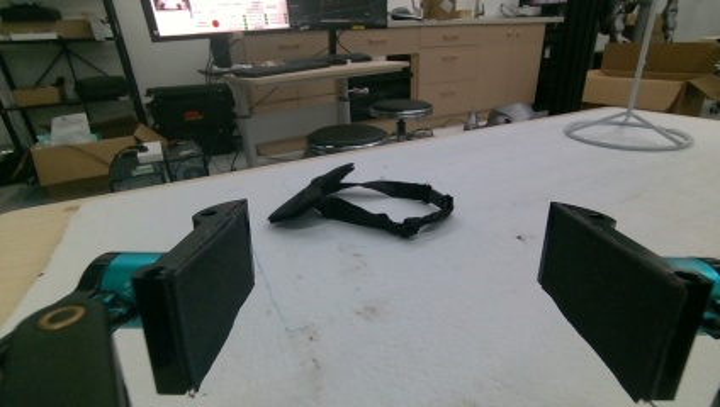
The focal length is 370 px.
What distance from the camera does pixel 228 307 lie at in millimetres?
86

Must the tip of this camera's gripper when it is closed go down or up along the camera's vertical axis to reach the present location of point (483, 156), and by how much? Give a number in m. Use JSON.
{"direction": "up", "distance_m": 0.061}

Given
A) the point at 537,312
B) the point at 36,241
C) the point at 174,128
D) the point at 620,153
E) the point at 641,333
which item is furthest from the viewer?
the point at 174,128

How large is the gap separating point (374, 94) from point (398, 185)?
264.9 centimetres

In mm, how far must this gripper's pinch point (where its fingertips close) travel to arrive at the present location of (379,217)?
161

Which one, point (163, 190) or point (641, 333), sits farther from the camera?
point (163, 190)

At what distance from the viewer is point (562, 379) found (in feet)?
0.506

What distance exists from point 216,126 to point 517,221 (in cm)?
264.9

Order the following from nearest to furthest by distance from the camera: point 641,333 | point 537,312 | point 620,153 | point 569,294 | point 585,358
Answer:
point 641,333 < point 569,294 < point 585,358 < point 537,312 < point 620,153

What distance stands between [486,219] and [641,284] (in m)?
0.221

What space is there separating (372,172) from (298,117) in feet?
5.485

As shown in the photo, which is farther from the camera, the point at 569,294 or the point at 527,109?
the point at 527,109

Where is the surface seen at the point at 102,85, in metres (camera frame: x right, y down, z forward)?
(-1.675, -0.769, 2.378)

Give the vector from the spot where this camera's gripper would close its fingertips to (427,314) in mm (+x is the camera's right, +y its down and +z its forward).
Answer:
(25, 51, 80)

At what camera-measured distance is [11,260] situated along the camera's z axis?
0.298m

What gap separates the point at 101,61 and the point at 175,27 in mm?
1614

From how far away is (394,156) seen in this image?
17.22 inches

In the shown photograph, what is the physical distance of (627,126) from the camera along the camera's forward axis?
0.521 m

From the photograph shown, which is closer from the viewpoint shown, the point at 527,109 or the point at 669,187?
the point at 669,187

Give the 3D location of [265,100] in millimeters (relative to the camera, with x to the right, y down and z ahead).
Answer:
(-524, -572, 2045)

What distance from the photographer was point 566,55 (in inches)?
54.24

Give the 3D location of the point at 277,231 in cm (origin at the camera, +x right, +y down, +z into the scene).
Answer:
(-6.3, 2.1, 28.2)

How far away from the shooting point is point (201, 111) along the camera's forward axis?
252.9cm

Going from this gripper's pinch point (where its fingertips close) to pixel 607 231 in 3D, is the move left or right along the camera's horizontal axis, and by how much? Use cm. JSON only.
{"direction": "right", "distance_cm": 4.5}

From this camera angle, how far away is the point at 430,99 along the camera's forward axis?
3049 mm

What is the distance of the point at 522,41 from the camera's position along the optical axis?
3.273 metres

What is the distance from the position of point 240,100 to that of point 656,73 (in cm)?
203.8
